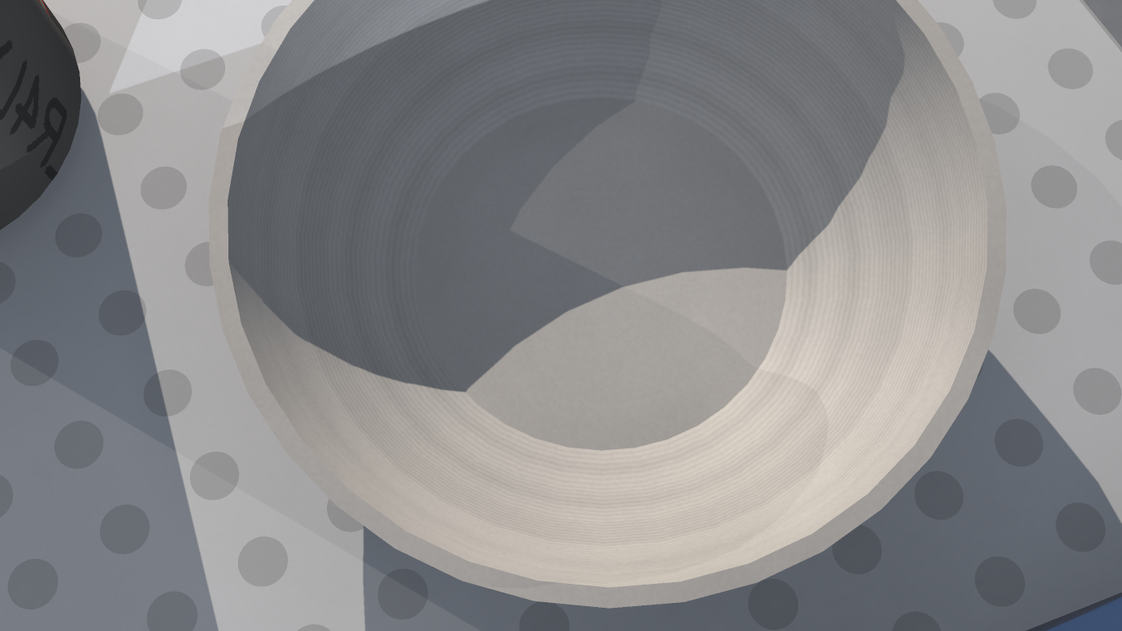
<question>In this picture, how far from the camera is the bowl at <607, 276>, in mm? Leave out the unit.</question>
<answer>254</answer>
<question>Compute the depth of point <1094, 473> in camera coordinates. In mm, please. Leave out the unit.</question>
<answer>249</answer>
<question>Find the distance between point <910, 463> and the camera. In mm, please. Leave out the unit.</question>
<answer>211</answer>
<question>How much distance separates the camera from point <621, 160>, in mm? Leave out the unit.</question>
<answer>261</answer>
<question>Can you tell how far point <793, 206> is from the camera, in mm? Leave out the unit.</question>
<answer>256</answer>
